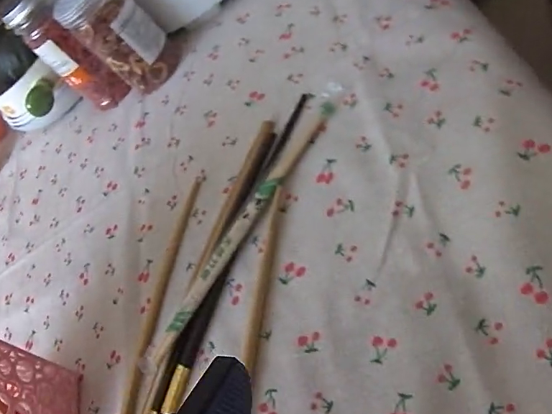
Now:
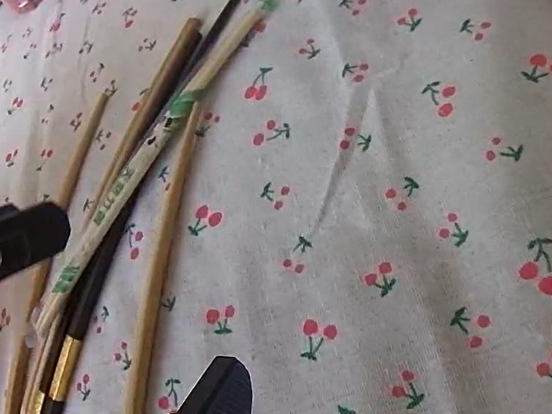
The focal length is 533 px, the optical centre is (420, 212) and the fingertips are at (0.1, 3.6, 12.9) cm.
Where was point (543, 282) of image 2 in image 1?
[537, 296]
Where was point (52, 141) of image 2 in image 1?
[150, 218]
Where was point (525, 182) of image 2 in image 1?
[523, 231]
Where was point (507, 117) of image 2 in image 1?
[509, 186]
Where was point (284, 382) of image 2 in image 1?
[358, 382]
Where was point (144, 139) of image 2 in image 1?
[238, 215]
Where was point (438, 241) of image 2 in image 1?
[465, 275]
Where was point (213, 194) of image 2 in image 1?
[297, 254]
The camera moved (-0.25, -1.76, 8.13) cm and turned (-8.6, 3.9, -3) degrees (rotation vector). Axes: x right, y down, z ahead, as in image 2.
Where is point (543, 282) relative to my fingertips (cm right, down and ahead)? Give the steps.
Same point in image 1: (537, 296)
Lens distortion: small
Without the rotation = (537, 296) rotated by (8.6, -3.9, 3) degrees = (496, 220)
Disparity in y = 220 - 282 = -62 px
Pixels from centre = 220 - 212 = 8 px
Depth = (focal length * move down - pixels from centre * move ahead) / disparity = (533 * (-1.76) - 8 * 8.13) / (-62) = (-938.08 - 65.04) / (-62) = -1003.12 / (-62) = 16.2 cm
Right of the camera = (x - centre x) * depth / focal length = (543 - 420) * 16.2 / 533 = 3.7 cm
Down from the camera = (y - centre y) * depth / focal length = (282 - 212) * 16.2 / 533 = 2.1 cm
Offset = (right, down, depth) - fingertips = (3.7, 2.1, 16.2) - (0.1, 3.6, 12.9) = (3.6, -1.5, 3.3) cm
Between the fingers? no
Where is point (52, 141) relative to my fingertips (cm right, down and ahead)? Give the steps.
Same point in image 1: (150, 218)
Lens distortion: too large to triangulate
Depth by eye ~ 26.1 cm
Right of the camera ~ -22.0 cm
Down from the camera ~ -4.2 cm
Offset = (right, down, depth) - fingertips = (-22.0, -4.2, 26.1) - (0.1, 3.6, 12.9) = (-22.1, -7.8, 13.2) cm
Between the fingers? no
